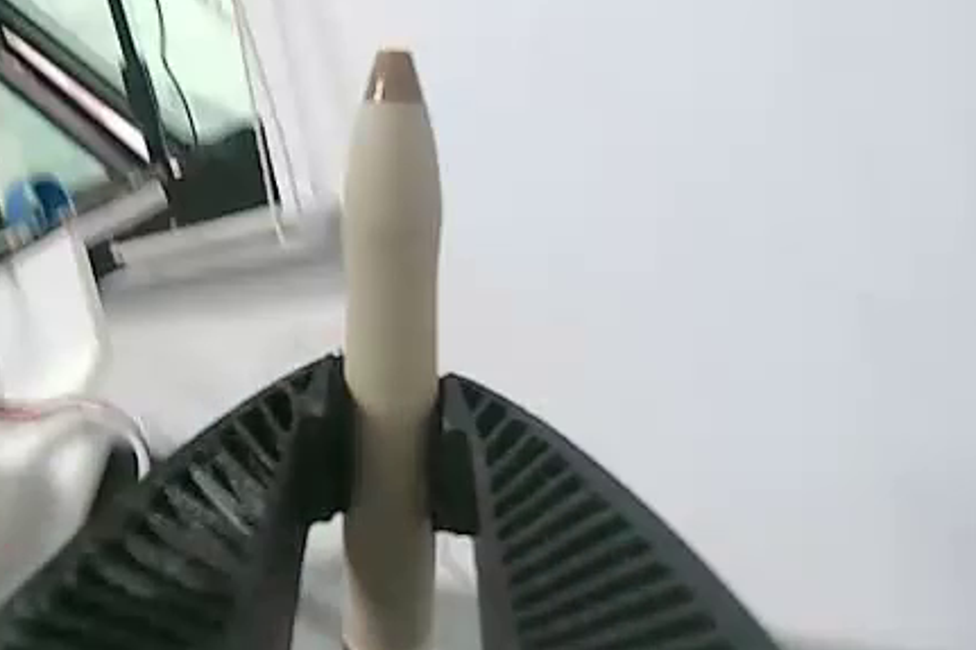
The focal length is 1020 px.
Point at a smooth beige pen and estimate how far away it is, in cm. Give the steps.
Pixel: (390, 204)
Edge pixels: (347, 386), (438, 386)
Size in pixels = 438 − 347 = 91 px
Physical size ≈ 1.1 cm
Depth = focal length × physical size ÷ size in pixels = 1020 × 1.1 ÷ 91 = 12.3 cm
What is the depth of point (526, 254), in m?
0.594
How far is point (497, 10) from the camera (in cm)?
57.4
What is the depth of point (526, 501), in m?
0.101
